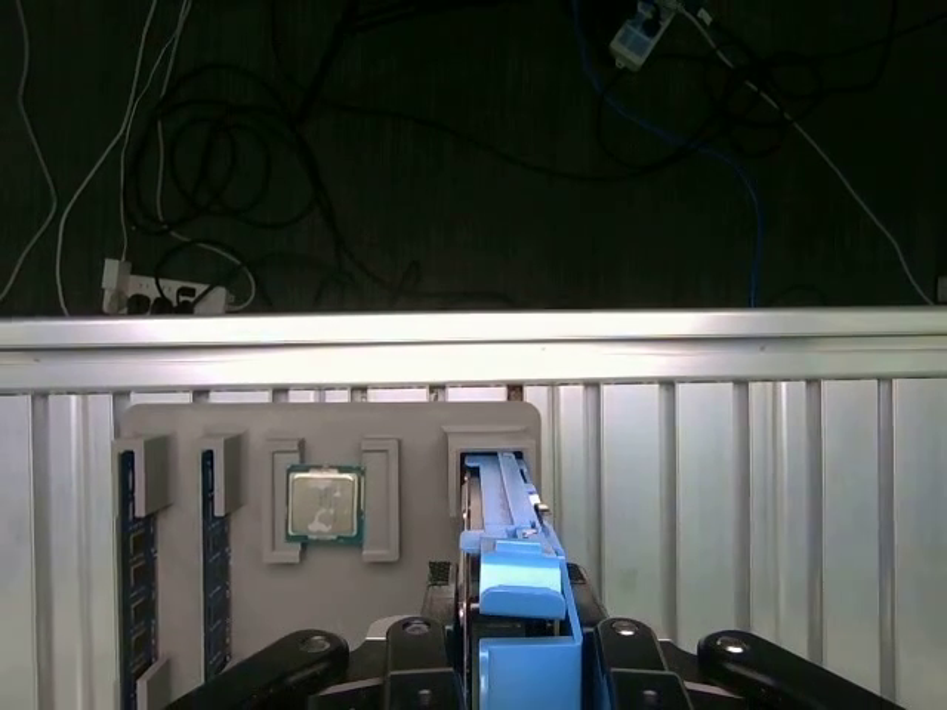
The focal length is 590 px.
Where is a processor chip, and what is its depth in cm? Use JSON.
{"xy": [323, 496], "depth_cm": 27.9}
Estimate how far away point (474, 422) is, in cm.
29.5
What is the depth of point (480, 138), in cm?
112.6
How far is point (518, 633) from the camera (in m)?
0.123
